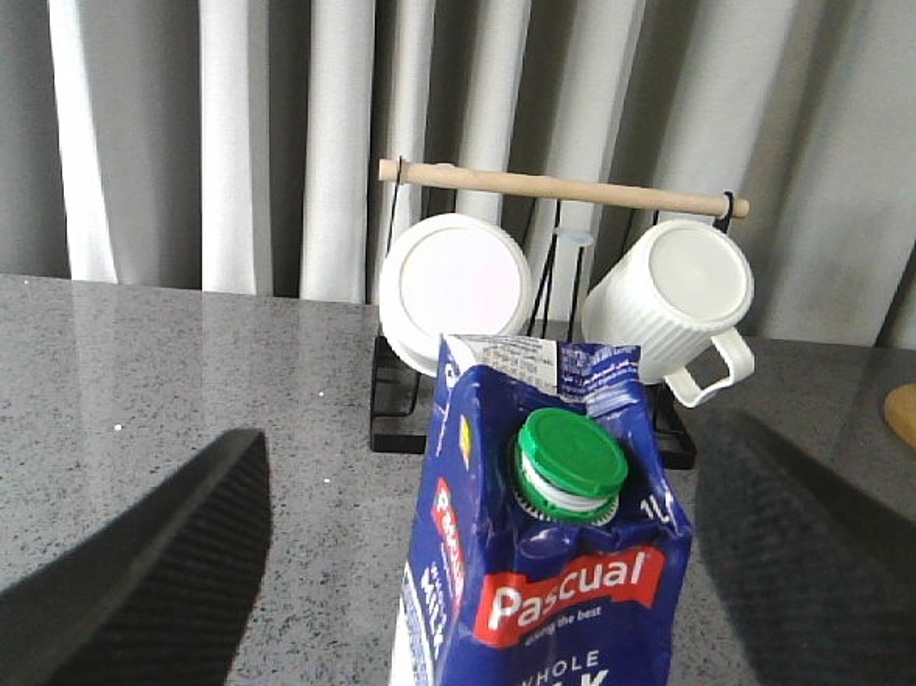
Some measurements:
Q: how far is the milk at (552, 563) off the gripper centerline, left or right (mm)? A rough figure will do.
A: 15 right
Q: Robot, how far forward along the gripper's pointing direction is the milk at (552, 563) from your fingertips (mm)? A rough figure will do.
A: 57
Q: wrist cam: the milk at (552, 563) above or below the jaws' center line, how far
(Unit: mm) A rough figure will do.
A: 61 down
